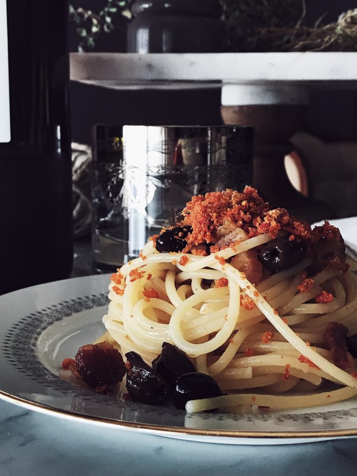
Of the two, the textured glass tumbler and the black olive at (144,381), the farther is the textured glass tumbler.
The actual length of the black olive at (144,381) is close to 2 cm.
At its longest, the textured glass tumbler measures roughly 10 cm.
